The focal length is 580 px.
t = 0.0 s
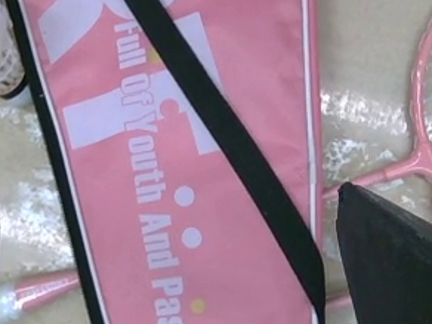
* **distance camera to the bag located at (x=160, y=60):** 13.6 in.
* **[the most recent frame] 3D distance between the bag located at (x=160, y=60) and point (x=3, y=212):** 5.9 in.
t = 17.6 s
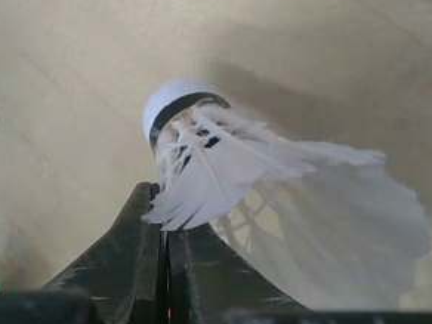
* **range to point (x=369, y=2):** 6.4 in.
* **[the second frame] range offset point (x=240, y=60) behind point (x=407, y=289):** 1.2 in.
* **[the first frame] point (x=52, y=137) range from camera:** 14.1 in.
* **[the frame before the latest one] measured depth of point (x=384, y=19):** 13.9 in.
